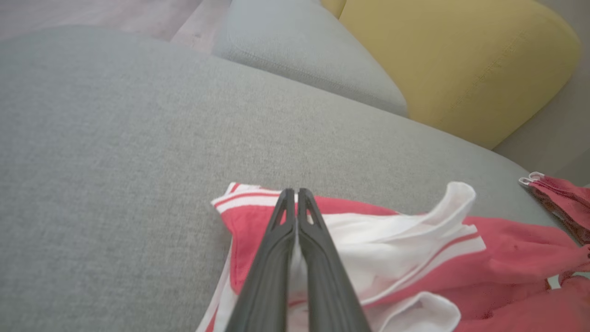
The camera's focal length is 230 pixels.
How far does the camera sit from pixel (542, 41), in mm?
480 mm
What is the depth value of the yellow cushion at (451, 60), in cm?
60.7 cm
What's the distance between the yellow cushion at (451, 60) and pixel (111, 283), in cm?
81.5 cm
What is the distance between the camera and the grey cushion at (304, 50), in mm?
557 mm
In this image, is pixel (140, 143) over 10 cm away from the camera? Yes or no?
Yes
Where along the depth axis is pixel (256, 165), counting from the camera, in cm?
19.8 cm
